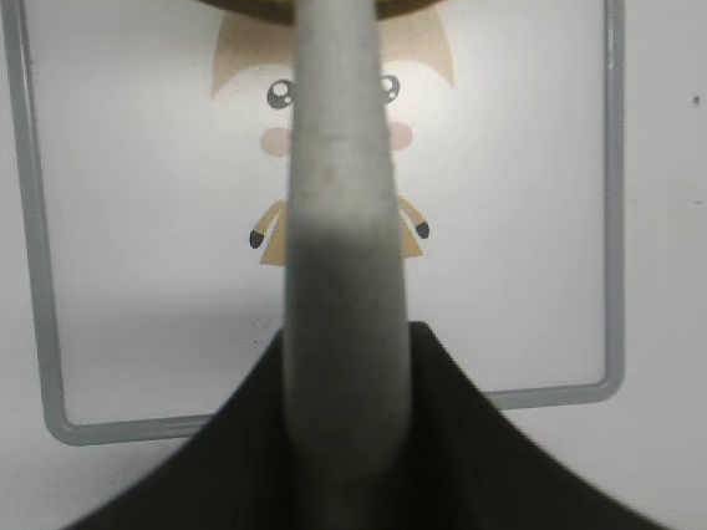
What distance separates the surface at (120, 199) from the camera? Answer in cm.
The distance from the camera to the surface at (120, 199) is 22.6 cm.
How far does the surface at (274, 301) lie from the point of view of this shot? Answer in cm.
The camera's distance to the surface at (274, 301) comes out to 23.2 cm.
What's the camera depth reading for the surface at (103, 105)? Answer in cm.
The estimated depth of the surface at (103, 105) from the camera is 22.1 cm.
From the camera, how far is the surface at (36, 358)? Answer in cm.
In camera coordinates, the surface at (36, 358) has a depth of 23.8 cm.
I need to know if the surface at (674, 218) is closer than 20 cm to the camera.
No
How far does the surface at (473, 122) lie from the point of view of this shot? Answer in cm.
The camera's distance to the surface at (473, 122) comes out to 22.5 cm.
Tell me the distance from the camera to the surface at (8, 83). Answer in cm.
In this image, the depth of the surface at (8, 83) is roughly 22.4 cm.
